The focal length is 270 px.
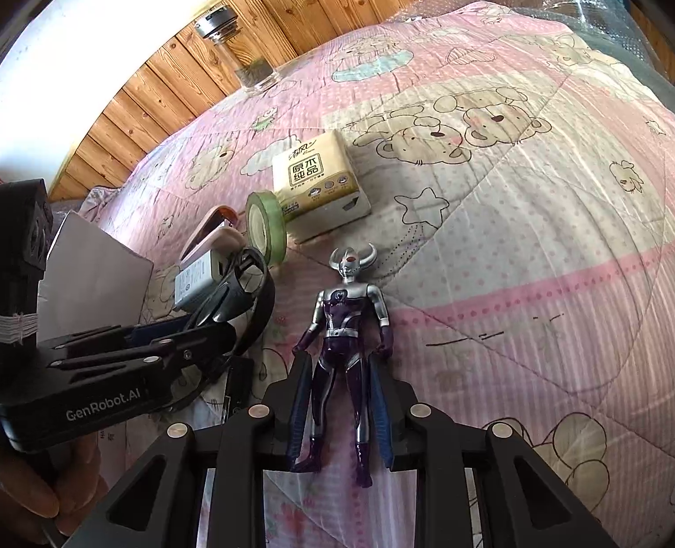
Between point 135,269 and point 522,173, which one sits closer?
point 522,173

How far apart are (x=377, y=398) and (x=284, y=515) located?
0.094 meters

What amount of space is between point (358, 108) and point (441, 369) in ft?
0.768

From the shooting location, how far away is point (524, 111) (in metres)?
0.149

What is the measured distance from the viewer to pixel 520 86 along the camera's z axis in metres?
0.165

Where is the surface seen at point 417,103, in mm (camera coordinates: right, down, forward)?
(69, -150, 197)

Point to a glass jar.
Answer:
(247, 55)

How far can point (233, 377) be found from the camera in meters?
0.135

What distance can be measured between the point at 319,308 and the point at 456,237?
3.13 inches

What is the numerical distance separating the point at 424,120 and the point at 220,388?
242 mm

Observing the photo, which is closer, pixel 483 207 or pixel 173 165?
pixel 483 207

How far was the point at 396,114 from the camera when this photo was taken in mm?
199

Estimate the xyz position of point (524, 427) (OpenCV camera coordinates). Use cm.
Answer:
(7.8, 6.3, 8.0)

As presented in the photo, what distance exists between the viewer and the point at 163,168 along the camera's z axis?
421mm

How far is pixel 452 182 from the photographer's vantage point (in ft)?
0.483

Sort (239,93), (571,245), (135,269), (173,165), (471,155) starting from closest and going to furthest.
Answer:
(571,245) → (471,155) → (135,269) → (173,165) → (239,93)

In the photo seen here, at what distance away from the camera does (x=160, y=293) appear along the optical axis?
0.225 m

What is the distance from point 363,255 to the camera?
0.148 meters
